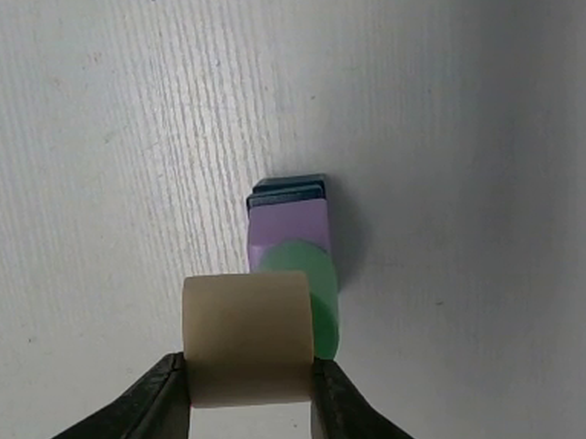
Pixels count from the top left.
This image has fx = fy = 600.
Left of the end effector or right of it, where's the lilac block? Right.
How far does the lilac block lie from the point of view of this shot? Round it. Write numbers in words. Twenty-two centimetres.
